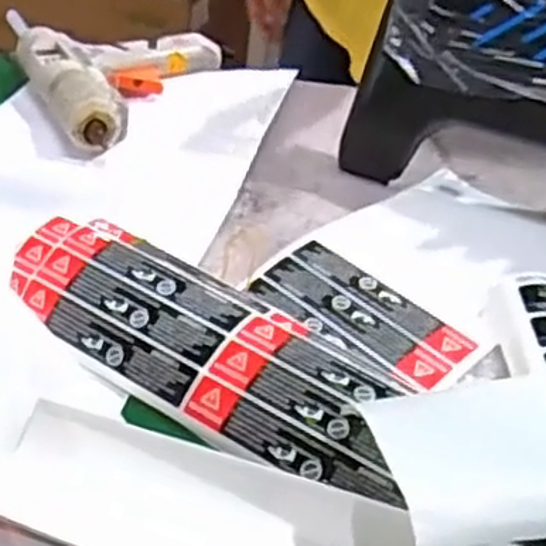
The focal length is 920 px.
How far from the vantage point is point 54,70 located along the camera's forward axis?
2.307 ft

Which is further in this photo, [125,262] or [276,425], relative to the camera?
[125,262]

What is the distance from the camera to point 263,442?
440 millimetres

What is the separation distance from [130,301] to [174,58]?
35.7cm

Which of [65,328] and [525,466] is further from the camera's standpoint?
[65,328]

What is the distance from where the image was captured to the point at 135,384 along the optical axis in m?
0.469

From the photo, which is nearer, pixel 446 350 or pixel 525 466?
pixel 525 466

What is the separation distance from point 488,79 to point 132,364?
0.969ft

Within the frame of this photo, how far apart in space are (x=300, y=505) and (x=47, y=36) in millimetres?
500

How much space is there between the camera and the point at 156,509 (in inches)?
16.13

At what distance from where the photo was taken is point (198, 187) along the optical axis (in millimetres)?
674

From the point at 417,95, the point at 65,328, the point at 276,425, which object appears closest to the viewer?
the point at 276,425

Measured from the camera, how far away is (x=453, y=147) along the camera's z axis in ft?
2.343

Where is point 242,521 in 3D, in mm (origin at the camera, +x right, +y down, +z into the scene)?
(-14, 112, 408)

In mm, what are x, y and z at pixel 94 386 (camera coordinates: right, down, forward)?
(-93, 59, 466)

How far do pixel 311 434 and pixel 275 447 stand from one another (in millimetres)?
18

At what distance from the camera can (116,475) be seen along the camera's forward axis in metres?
0.422

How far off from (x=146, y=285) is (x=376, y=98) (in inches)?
9.22

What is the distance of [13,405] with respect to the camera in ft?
1.435

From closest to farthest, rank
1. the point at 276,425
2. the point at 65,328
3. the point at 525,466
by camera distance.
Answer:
the point at 525,466
the point at 276,425
the point at 65,328

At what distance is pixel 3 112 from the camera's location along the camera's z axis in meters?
0.712

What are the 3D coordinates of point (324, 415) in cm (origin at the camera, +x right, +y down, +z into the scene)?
(2.4, 6.8, 44.1)

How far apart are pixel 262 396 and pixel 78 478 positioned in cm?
9.8
